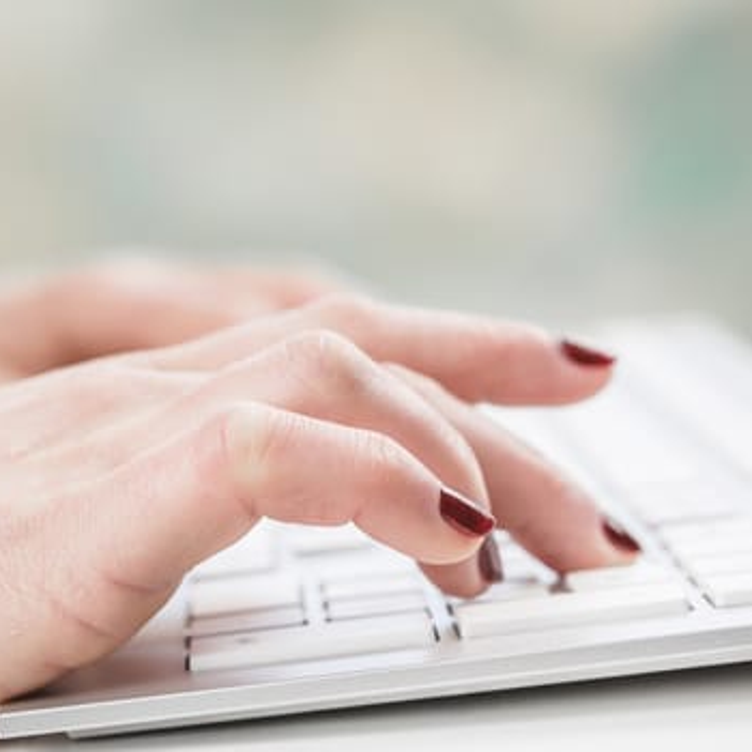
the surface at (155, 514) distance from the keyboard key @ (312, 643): 2.8 cm.
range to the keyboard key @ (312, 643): 29.8 cm.
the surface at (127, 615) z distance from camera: 29.9 cm.
